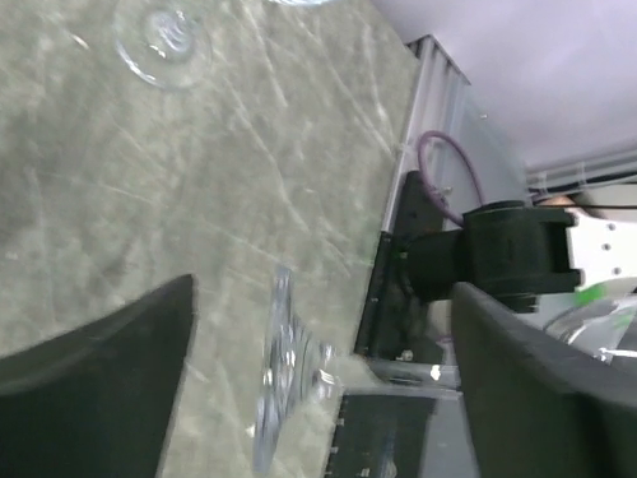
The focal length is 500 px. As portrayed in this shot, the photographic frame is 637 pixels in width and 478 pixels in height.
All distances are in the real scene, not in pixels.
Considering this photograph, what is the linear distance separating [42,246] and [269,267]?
0.489ft

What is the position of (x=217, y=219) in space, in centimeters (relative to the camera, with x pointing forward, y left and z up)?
(34.1, 6.8, 1.3)

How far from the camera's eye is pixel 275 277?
1.212 ft

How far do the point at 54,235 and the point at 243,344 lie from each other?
0.447 ft

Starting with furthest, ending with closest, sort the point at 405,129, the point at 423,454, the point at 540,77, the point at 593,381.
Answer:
the point at 540,77 → the point at 405,129 → the point at 423,454 → the point at 593,381

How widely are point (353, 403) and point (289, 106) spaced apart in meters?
0.246

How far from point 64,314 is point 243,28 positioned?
0.245m

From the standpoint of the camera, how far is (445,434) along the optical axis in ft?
1.581

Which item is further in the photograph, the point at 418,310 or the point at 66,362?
the point at 418,310

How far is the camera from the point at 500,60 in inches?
23.28

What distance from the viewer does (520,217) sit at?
14.46 inches

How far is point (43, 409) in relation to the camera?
77 millimetres

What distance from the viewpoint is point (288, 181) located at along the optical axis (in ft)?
1.286

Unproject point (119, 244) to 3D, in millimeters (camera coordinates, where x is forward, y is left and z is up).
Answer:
(292, 114, -3)

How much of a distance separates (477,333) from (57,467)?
0.089 metres

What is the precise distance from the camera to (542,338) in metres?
0.097

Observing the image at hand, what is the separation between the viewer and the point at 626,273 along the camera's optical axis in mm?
382

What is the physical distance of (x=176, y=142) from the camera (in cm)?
32.8

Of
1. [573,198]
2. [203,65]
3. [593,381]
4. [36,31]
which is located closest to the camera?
[593,381]

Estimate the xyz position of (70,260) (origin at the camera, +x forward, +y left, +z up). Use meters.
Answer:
(0.272, 0.132, -0.012)

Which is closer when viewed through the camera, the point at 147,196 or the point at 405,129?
the point at 147,196

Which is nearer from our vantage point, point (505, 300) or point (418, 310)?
point (505, 300)

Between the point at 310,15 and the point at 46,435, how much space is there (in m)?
0.431
